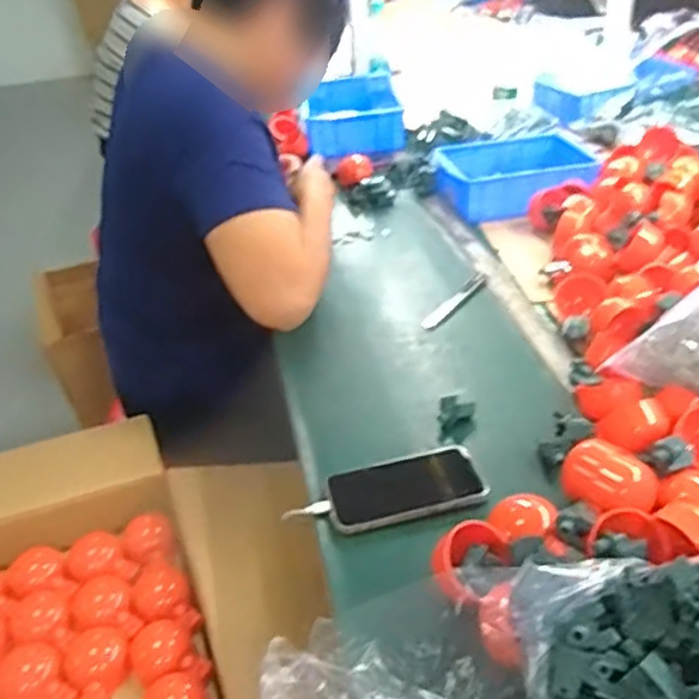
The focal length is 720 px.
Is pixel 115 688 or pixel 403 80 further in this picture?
pixel 403 80

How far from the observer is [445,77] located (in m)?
2.057

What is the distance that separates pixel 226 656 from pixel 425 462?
0.876 ft

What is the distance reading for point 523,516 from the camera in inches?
24.26

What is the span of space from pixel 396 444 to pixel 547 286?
0.371 metres

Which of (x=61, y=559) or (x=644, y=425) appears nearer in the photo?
(x=644, y=425)

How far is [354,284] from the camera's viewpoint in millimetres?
1053

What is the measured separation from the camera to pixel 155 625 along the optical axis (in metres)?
0.740

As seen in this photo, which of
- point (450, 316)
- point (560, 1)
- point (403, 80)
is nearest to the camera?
point (450, 316)

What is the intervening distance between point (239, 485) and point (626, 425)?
1.378ft

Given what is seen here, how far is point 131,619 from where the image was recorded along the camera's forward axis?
0.759m

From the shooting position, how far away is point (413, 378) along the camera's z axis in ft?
2.767

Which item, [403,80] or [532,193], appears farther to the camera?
[403,80]

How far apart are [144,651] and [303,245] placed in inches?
18.10

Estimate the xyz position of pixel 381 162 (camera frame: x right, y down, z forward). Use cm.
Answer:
(6.0, -35.4, 136.5)

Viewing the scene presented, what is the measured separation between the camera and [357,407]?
80.8cm

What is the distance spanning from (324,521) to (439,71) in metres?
1.721

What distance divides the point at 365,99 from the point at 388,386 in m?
1.043

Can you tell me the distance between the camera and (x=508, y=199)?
3.812 ft

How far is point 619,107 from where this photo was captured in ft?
4.652

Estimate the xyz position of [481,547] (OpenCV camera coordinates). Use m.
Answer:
(0.107, 0.160, 0.582)

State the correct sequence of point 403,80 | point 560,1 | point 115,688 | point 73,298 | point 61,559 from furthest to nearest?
point 560,1 → point 403,80 → point 73,298 → point 61,559 → point 115,688

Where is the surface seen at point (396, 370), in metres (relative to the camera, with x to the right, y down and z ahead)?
(0.056, 0.025, 0.857)
